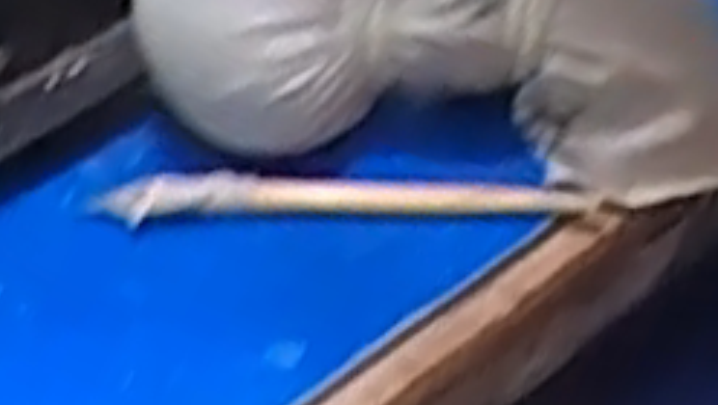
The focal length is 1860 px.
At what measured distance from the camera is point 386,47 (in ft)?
1.392

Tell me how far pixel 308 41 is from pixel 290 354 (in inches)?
2.87

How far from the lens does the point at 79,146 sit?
446 mm

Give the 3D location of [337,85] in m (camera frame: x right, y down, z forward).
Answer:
(-0.005, -0.027, 0.429)

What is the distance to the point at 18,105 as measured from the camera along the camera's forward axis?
441mm

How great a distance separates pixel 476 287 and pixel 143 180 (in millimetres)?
84

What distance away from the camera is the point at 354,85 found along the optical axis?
43.1 centimetres

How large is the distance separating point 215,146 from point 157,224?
25 millimetres

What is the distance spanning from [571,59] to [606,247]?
0.045 meters

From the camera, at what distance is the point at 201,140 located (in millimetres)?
440

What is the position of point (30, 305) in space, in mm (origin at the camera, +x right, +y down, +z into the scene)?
(-74, 23, 414)

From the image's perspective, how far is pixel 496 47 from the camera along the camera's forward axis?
0.424 metres

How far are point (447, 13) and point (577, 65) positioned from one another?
0.105 ft

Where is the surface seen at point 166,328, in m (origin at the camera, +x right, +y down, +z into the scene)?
(-0.042, 0.028, 0.408)

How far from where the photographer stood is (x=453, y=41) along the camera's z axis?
421mm

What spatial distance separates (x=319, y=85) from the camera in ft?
1.406

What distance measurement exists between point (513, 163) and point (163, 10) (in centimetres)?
8.9

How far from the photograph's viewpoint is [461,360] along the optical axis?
16.36 inches
